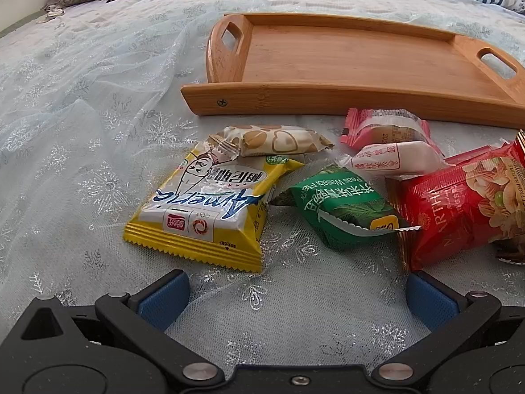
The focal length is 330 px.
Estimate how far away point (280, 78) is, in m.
0.287
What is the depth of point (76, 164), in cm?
18.9
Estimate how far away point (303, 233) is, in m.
0.162
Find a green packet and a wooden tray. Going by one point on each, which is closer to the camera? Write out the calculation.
Green packet: at (342, 208), depth ≈ 14.6 cm
Wooden tray: at (288, 63), depth ≈ 31.6 cm
Comparison: 14.6 < 31.6
Closer: green packet
